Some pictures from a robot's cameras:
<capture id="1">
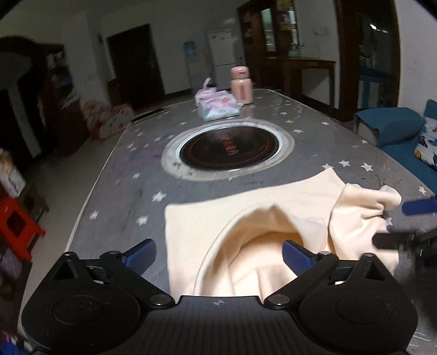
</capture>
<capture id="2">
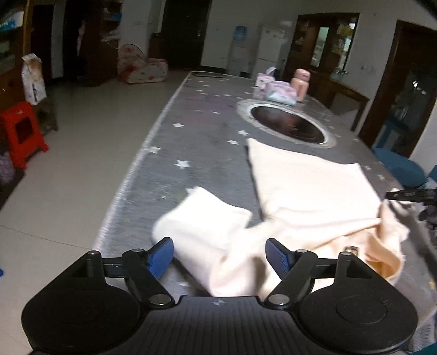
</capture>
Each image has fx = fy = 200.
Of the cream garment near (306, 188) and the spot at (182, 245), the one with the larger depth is the cream garment near (306, 188).
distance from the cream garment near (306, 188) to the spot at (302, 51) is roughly 4646 mm
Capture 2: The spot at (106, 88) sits 2597 mm from the camera.
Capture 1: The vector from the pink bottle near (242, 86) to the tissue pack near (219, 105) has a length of 160 mm.
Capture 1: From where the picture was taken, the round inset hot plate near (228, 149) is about 456 mm away.
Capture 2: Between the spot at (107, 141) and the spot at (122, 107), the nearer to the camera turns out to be the spot at (107, 141).
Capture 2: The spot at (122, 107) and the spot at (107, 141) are 824 mm apart.
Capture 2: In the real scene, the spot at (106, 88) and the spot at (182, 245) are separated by 3488 mm, point to point.
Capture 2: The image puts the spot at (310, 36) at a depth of 3085 mm.
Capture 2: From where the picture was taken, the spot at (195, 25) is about 3373 mm away.
